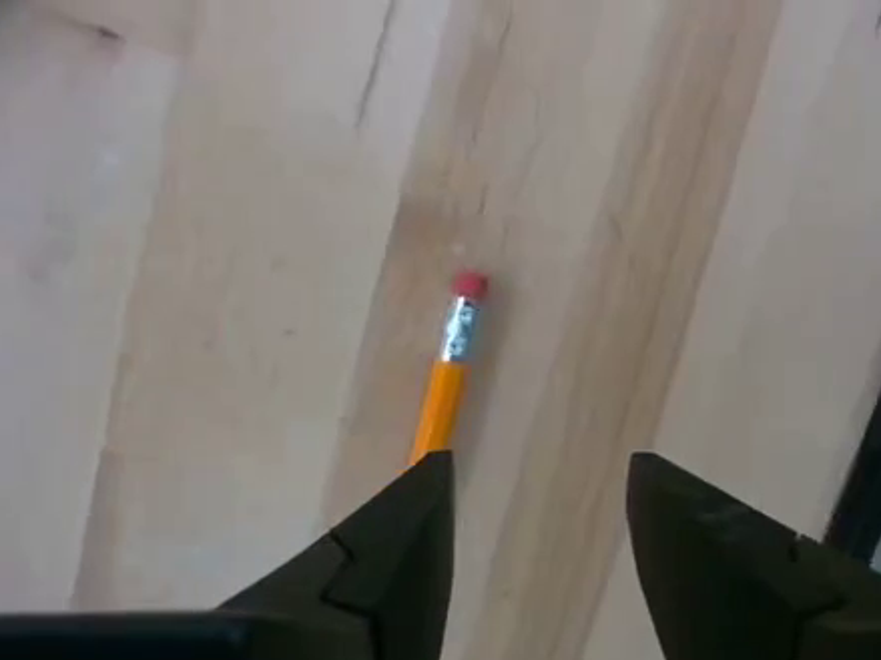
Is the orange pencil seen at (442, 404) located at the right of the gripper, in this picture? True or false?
False.
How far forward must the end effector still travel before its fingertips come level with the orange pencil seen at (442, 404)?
0.030 meters in the pointing direction.
